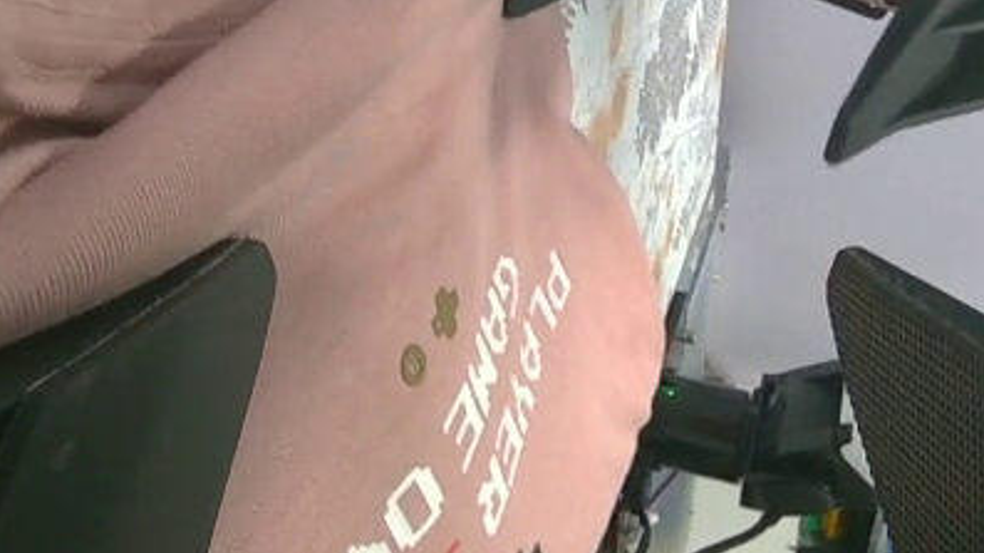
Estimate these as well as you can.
Does the direction the gripper faces take it within 0.04 m of the pink cloth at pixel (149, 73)?
(A) No
(B) Yes
A
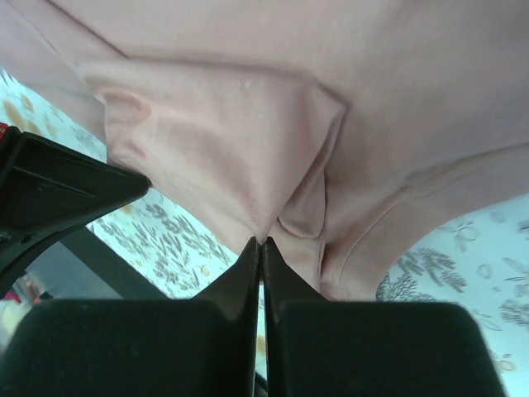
Does the direction the gripper faces take it within 0.021 m of the pink cloth at pixel (333, 127)?
(A) No
(B) Yes
A
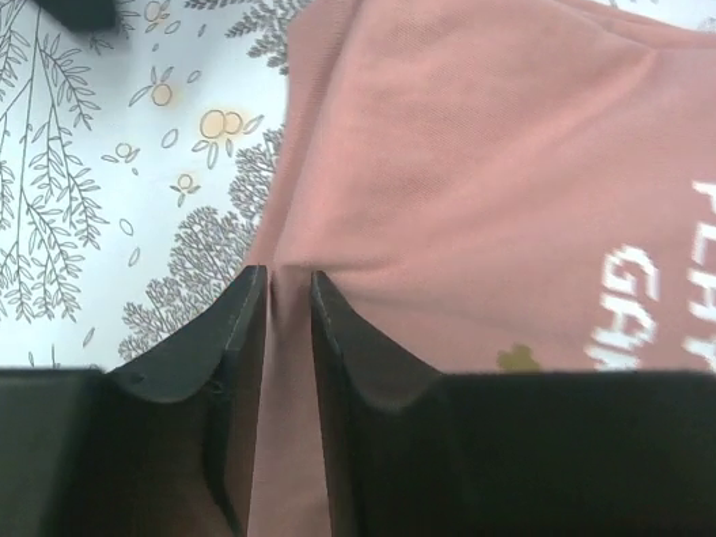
Does the direction the gripper faces take it within 0.034 m of the pink cloth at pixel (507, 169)?
(A) No
(B) Yes
A
